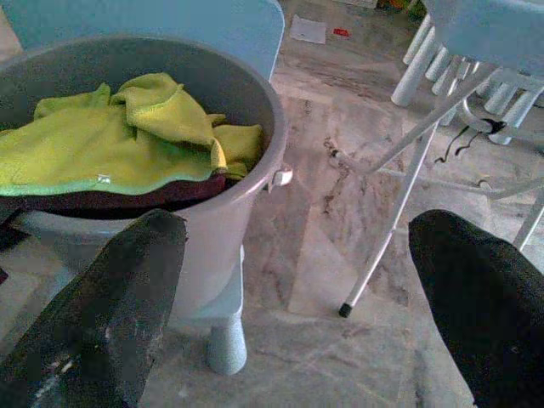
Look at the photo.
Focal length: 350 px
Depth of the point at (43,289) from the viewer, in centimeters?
Estimated at 82.5 centimeters.
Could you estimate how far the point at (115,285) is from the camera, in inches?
Somewhere near 2.5 inches.
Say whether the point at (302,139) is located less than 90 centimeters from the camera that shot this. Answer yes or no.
no
